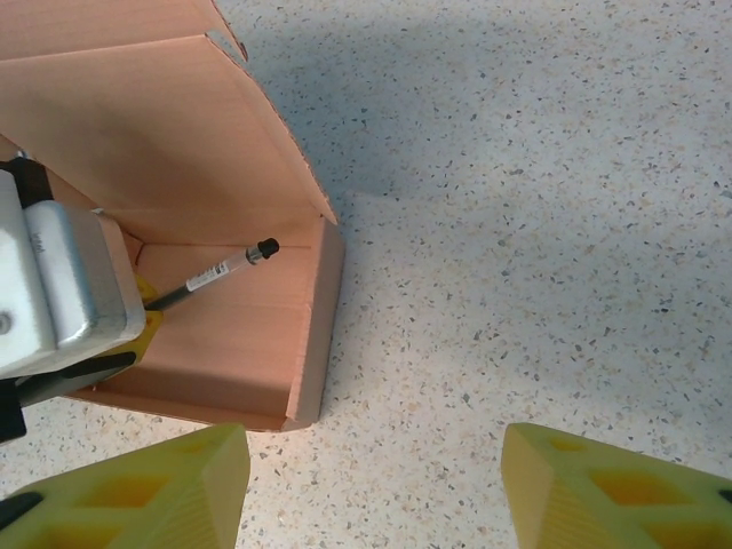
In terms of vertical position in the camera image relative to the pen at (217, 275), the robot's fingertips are further down.
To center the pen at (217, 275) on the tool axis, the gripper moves 7.6 centimeters to the left and 2.4 centimeters down.
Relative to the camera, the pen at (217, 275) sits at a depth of 22.1 centimeters.
